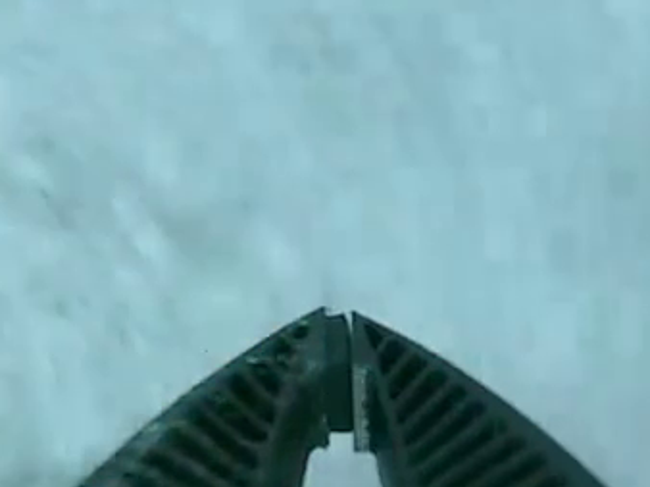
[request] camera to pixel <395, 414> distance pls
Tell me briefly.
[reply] Along the camera's viewing axis, pixel <395, 414> is 110 mm out.
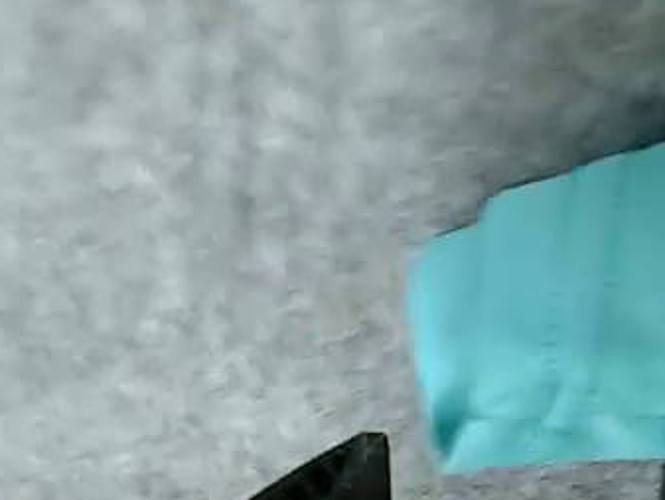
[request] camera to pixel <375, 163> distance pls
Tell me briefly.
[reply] Along the camera's viewing axis, pixel <375, 163> is 137 mm out.
